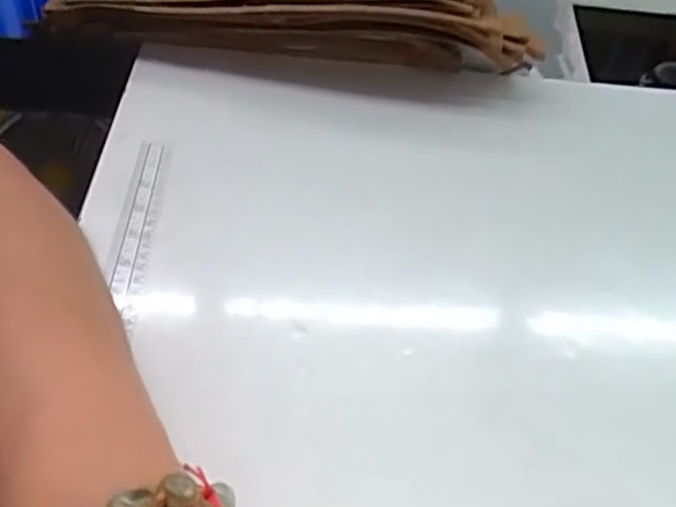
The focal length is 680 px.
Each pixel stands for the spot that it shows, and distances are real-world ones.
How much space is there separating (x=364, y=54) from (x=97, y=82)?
0.238m

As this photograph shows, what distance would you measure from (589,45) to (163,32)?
2.039ft

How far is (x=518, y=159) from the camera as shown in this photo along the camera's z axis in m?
0.513

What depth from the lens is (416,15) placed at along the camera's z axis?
0.524m

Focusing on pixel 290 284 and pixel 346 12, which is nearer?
pixel 346 12

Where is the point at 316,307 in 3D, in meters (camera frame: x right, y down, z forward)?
(-0.022, 0.050, 0.630)

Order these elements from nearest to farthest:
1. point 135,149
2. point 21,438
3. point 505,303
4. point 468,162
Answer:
point 21,438 → point 135,149 → point 468,162 → point 505,303

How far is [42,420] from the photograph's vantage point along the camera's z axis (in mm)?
197

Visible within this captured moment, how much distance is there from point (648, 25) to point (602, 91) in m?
0.363

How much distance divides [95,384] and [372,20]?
398 mm

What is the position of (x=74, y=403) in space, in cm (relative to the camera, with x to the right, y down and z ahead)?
(-8.2, 4.7, 20.5)

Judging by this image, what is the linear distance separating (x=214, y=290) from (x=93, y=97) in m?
0.213

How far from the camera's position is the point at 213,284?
2.067ft

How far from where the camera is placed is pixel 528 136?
1.721 feet

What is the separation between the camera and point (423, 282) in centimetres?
58.8

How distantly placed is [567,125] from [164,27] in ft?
1.065

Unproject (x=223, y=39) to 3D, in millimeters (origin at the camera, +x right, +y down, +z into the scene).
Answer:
(-95, -176, 550)

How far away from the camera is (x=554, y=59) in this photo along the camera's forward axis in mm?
823

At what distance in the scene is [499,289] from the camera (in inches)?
22.91

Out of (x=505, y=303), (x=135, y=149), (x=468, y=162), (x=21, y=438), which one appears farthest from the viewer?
(x=505, y=303)

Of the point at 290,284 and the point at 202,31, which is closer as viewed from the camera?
the point at 202,31

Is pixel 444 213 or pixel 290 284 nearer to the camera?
pixel 444 213

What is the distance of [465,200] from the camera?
521 millimetres
